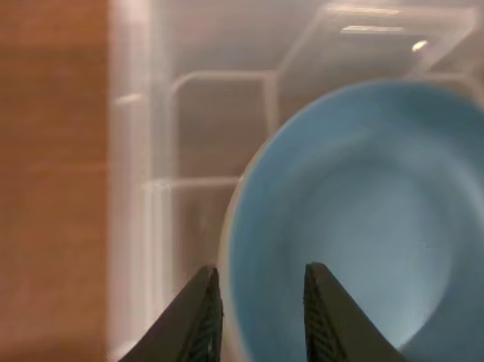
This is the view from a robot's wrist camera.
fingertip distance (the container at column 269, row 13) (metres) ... 0.16
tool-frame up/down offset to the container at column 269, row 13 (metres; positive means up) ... 0.03
